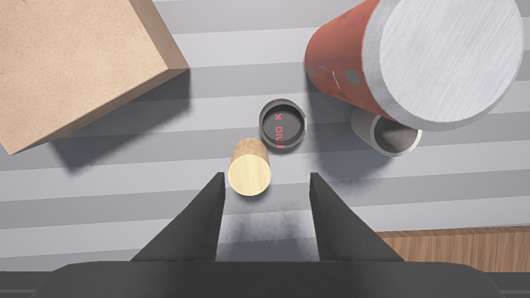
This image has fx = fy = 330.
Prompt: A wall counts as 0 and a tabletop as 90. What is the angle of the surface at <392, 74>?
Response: about 90 degrees

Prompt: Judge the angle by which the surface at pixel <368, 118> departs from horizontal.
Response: about 90 degrees

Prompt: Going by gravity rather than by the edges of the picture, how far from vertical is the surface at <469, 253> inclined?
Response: about 90 degrees

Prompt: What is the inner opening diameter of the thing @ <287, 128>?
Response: about 3cm

